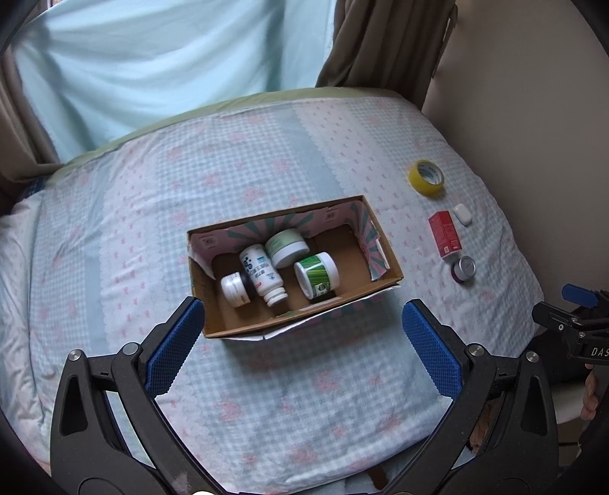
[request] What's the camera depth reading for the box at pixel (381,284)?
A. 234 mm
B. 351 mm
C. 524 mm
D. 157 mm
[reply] B
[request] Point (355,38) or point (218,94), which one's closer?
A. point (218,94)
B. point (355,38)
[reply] B
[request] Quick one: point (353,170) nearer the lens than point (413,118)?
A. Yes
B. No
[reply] A
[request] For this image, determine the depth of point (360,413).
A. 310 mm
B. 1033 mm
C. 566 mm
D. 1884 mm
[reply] A
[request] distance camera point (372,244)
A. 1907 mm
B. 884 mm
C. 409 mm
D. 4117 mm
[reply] C
